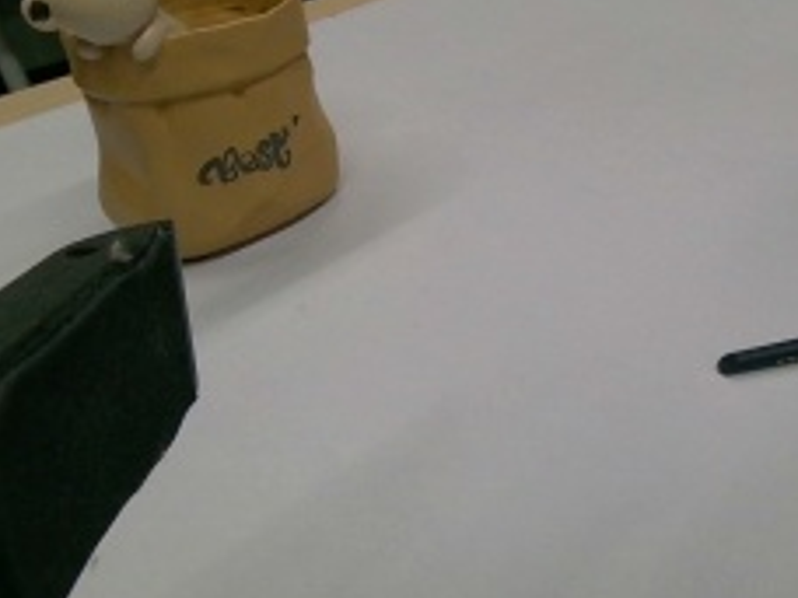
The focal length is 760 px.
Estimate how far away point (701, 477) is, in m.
0.181
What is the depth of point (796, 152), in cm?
29.9
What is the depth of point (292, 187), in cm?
27.0
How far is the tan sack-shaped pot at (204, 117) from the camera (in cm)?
24.0
